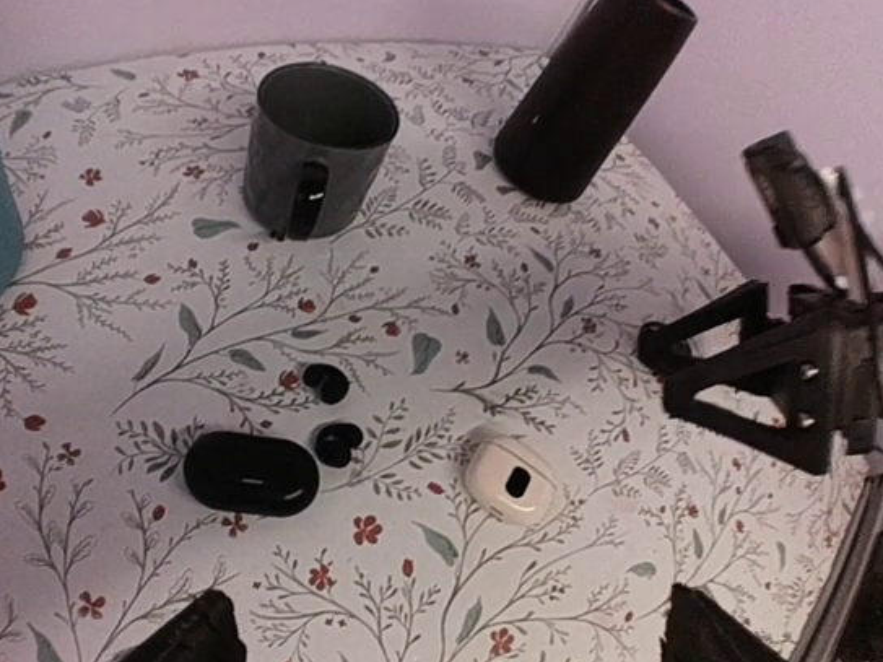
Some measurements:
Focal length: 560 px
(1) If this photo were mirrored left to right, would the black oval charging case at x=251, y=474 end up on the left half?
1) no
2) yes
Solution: 1)
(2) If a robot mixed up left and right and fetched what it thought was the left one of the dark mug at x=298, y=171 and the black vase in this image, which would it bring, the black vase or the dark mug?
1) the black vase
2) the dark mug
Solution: 1)
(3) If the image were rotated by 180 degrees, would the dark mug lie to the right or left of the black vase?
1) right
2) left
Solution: 1)
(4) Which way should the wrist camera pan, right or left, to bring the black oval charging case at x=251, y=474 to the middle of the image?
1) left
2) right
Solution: 1)
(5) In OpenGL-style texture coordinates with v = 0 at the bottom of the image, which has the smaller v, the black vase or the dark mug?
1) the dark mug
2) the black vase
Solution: 1)
